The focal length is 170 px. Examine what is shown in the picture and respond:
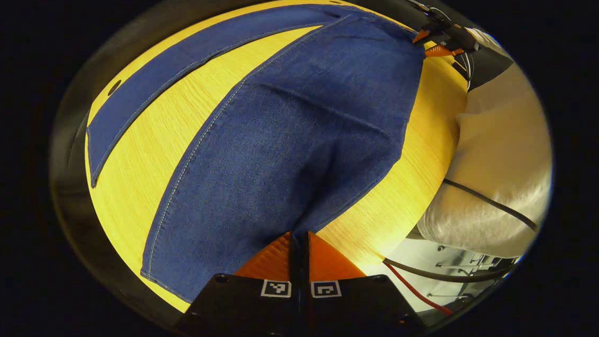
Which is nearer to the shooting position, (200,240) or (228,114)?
(200,240)

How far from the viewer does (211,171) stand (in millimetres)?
149

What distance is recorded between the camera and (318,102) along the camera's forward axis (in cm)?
16.8

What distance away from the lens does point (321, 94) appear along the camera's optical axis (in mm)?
171

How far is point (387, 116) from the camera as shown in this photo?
0.170 meters

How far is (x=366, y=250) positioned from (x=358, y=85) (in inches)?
8.41

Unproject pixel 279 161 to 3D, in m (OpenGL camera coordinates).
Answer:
(-0.018, 0.007, -0.155)

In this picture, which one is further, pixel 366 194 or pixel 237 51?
pixel 237 51

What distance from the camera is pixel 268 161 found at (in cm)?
15.4

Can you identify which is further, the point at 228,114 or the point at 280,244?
the point at 228,114

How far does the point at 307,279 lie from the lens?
0.246ft

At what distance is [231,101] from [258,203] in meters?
0.128

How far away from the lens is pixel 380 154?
0.158 m

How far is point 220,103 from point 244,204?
129mm

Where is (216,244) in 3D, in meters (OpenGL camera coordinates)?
(-0.082, -0.084, -0.136)

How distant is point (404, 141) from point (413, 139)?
0.060ft

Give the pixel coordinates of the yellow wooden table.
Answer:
(137, 186)

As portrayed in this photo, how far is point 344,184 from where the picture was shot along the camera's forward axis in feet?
0.493
